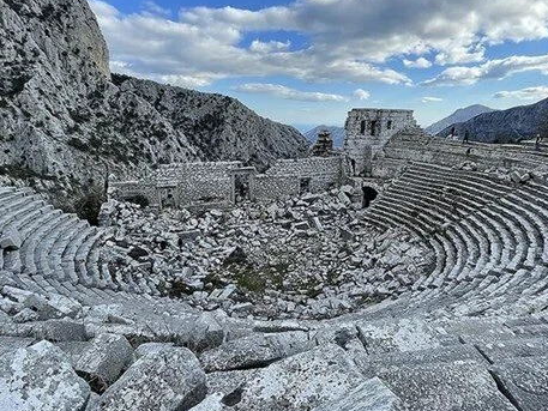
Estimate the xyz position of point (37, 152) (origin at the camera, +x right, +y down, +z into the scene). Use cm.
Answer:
(-2119, -474, 3913)

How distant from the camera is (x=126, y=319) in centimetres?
515

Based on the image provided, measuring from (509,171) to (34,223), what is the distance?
1614cm

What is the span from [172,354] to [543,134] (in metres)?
31.6

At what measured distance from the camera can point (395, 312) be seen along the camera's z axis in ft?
27.5

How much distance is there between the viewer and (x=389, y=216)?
1732 cm

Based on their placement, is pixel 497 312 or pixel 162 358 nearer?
pixel 162 358

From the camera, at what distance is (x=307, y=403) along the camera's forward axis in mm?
2129

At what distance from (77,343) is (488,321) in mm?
4205

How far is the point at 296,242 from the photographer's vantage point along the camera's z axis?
54.0 ft

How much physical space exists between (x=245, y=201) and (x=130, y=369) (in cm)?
1903

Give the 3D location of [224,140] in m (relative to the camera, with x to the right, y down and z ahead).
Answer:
(-7.48, -9.97, 65.28)

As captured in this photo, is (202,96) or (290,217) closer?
(290,217)

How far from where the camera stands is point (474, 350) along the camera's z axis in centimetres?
294

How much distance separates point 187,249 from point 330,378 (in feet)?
44.1

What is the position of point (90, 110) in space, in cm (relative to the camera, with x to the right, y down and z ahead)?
(-2197, -1138, 5194)

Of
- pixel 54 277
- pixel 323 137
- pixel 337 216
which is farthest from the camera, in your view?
pixel 323 137

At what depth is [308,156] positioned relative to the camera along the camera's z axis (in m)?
24.5

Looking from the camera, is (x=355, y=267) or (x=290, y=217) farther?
(x=290, y=217)

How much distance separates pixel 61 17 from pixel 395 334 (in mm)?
66272

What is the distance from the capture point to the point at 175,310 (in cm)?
869

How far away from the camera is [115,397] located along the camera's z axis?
2.18 m

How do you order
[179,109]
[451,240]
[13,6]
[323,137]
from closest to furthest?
1. [451,240]
2. [323,137]
3. [13,6]
4. [179,109]
